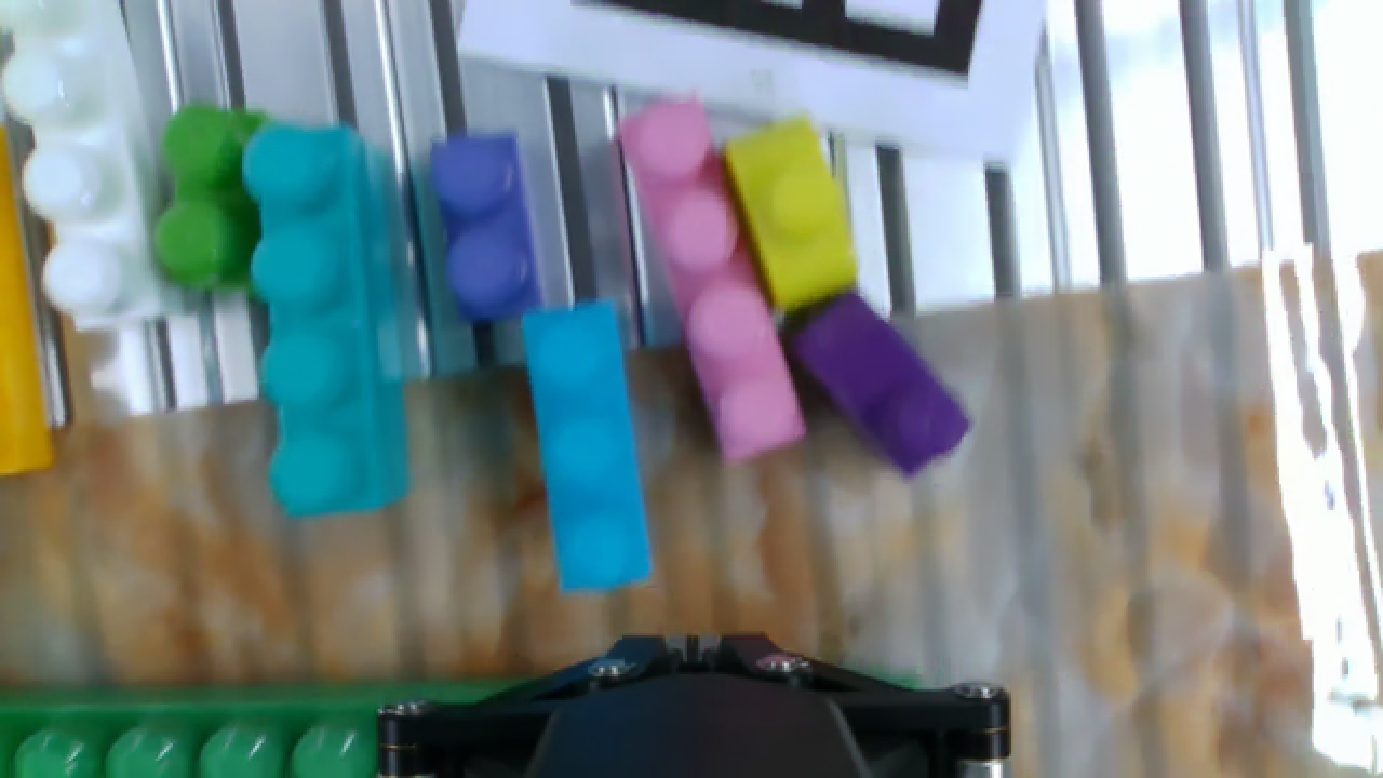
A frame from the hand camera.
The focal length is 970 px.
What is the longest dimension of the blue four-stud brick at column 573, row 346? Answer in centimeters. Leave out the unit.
9.3

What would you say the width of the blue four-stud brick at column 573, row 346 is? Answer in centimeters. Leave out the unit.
3.0

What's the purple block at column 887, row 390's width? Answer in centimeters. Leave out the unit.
3.2

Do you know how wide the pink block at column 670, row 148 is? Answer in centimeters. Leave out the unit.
2.9

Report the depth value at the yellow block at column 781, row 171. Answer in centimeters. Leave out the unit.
32.4

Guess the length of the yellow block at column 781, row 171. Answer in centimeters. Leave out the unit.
6.2

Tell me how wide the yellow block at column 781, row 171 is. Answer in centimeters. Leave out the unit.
3.4

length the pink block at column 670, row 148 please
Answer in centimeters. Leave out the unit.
12.4

